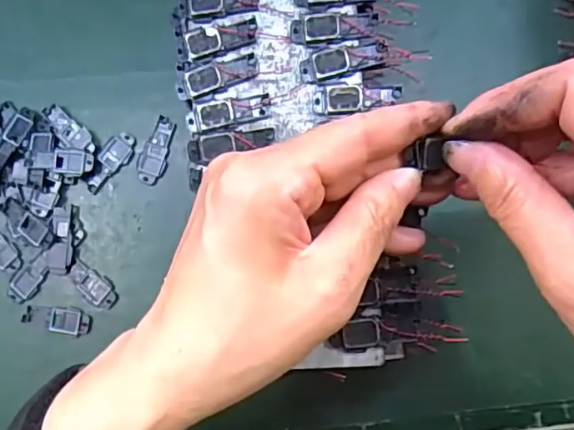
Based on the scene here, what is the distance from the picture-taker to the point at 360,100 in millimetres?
261

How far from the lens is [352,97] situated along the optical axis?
0.261m

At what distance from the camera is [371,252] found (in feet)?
0.651

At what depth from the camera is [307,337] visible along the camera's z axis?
186 mm

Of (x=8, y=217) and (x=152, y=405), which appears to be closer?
(x=152, y=405)

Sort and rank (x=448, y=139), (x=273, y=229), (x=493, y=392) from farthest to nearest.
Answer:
(x=493, y=392)
(x=448, y=139)
(x=273, y=229)

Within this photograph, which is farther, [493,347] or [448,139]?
[493,347]

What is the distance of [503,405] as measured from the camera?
30.8 cm

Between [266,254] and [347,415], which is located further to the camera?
[347,415]

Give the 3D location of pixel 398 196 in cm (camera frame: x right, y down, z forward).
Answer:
(4.1, -0.7, 21.0)

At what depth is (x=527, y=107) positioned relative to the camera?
191 millimetres

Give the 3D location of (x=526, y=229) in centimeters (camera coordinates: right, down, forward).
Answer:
(8.0, 0.5, 19.6)

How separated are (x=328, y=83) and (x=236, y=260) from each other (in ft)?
0.386

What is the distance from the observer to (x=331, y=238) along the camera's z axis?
197 mm

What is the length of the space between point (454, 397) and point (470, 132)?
0.168 metres

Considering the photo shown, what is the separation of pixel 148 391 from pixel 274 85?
0.150m

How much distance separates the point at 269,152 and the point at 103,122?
182mm

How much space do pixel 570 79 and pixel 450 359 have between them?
0.179 meters

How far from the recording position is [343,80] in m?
0.264

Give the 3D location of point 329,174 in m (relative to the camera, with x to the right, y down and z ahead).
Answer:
(0.014, -0.014, 0.191)

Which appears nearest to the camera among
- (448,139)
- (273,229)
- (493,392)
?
(273,229)

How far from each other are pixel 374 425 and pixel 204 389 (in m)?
0.158

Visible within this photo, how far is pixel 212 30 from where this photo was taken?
10.57 inches
